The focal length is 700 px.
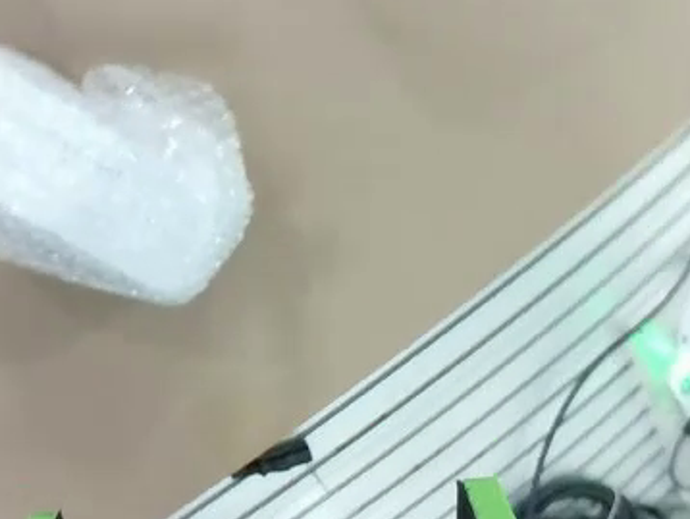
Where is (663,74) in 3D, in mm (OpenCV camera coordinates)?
(214, -124, 425)

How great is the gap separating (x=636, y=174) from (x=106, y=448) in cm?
50.0

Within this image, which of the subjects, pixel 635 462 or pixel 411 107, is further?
pixel 635 462

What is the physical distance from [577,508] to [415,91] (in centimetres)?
45.8

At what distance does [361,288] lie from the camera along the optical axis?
0.378 meters

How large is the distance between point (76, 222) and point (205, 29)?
131 millimetres

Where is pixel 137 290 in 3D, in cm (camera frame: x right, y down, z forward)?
(-8.1, 1.2, 26.7)

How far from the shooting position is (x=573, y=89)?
0.404 m

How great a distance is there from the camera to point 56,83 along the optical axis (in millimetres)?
249

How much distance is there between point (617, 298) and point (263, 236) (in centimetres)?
39.3

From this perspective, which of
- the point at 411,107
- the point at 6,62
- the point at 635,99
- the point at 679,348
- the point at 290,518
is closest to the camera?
the point at 6,62

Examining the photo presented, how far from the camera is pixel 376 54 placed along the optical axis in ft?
1.182

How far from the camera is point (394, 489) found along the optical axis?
0.570m

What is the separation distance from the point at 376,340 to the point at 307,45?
0.163 m

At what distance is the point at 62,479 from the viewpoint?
0.341 meters

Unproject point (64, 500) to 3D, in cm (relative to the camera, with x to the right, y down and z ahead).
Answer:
(-15.1, 13.1, 34.3)

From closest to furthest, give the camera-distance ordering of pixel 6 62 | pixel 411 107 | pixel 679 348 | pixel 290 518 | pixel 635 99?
pixel 6 62, pixel 411 107, pixel 635 99, pixel 290 518, pixel 679 348

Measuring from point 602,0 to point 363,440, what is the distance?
371 millimetres

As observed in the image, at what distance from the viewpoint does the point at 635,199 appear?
0.603m

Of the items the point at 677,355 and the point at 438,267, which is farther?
the point at 677,355

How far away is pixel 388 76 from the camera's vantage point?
0.364 meters

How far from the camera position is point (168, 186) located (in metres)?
0.257

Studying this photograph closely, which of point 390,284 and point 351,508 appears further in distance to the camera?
point 351,508
